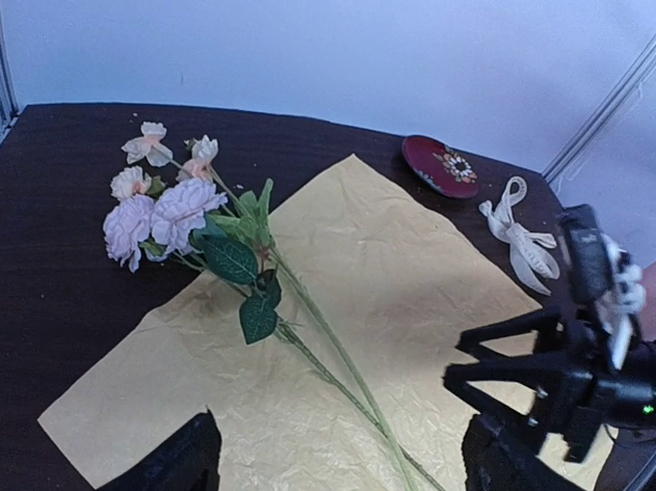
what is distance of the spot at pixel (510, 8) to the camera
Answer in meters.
0.433
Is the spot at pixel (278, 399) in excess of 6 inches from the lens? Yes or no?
yes
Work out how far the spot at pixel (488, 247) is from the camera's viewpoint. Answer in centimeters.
50.5
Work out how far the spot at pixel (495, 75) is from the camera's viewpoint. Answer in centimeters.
54.5
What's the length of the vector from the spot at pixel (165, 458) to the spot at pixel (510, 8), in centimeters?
66.8
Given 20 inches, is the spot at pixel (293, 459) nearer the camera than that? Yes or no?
yes
